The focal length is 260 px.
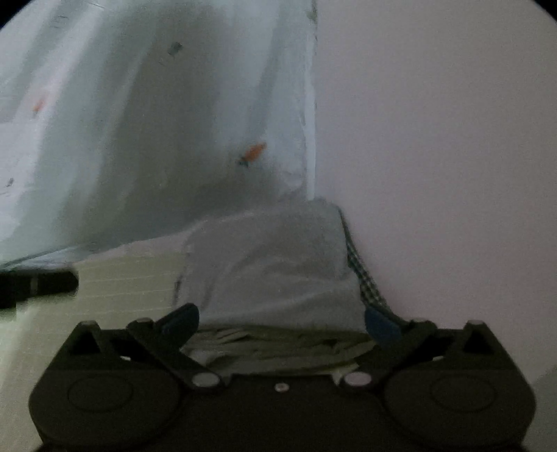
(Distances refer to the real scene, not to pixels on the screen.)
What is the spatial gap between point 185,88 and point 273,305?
379mm

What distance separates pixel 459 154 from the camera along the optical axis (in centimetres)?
12.6

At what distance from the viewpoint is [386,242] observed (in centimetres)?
22.9

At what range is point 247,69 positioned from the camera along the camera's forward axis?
37.1cm

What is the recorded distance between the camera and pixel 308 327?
0.850 feet

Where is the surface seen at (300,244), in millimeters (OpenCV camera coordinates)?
(25, 6, 367)

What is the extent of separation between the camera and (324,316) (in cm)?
27.2

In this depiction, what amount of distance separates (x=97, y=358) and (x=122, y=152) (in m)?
0.463

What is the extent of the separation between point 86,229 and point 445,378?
624mm

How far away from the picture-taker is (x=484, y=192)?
4.39 inches

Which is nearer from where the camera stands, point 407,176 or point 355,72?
point 407,176

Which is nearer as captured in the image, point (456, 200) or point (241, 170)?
point (456, 200)

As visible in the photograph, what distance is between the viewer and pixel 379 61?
180 mm

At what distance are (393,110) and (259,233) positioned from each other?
0.856 feet

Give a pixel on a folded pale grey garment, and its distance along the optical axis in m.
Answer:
(272,264), 0.336 m

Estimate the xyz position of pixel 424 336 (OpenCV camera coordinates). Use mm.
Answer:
(46, 32, 71)

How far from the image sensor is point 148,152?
0.410 metres

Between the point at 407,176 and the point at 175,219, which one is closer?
the point at 407,176
